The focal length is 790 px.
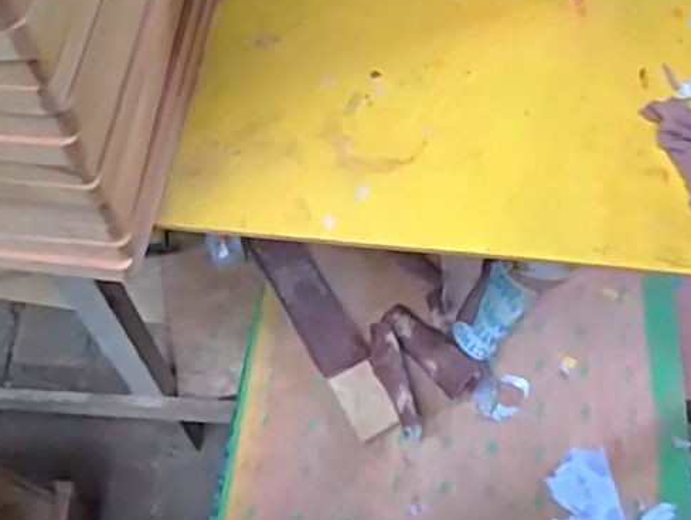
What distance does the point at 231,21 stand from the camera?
47.3 centimetres

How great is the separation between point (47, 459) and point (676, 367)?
686 mm

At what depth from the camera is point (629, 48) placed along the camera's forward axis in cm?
45.7

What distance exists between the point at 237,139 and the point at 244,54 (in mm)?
60

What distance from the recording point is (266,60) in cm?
45.7

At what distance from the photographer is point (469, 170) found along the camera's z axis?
1.389 feet

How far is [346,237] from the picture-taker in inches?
16.24

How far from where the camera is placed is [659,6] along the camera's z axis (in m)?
0.474

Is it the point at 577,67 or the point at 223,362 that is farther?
the point at 223,362

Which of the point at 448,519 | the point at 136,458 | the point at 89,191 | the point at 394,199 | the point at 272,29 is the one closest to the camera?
the point at 89,191

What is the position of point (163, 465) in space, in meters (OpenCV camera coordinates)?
(-0.209, 0.235, 0.916)

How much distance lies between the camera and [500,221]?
0.406m

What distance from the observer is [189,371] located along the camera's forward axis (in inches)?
30.89

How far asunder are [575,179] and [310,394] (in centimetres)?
37.9

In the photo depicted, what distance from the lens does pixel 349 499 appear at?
2.259 feet

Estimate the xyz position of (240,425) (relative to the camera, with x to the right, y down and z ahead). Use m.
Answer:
(-0.095, 0.149, 0.720)

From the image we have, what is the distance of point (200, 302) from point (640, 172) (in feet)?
1.671

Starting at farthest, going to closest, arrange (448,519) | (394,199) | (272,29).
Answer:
1. (448,519)
2. (272,29)
3. (394,199)

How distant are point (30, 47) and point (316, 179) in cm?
19.8

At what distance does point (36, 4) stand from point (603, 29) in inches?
13.24

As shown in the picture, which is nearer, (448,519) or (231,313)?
(448,519)

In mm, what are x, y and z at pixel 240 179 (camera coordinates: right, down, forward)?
(-56, -43, 421)

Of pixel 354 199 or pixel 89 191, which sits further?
pixel 354 199
